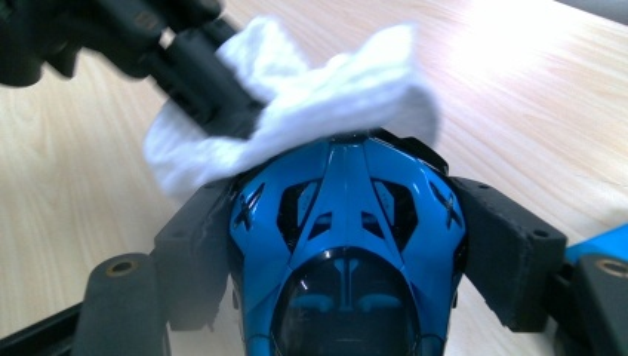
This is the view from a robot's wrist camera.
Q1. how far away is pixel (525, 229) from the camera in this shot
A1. Looks like 2.6 inches.

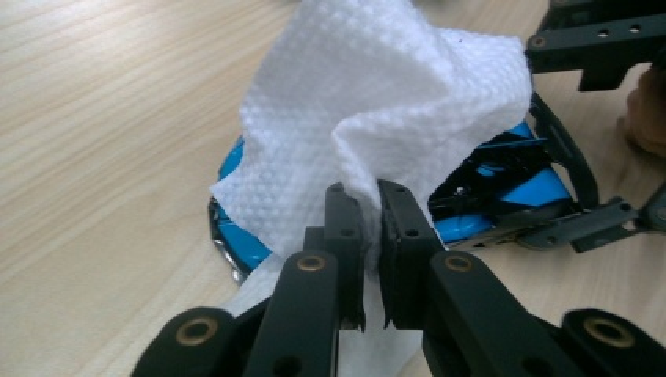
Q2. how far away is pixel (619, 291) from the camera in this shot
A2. Looks like 6.2 inches.

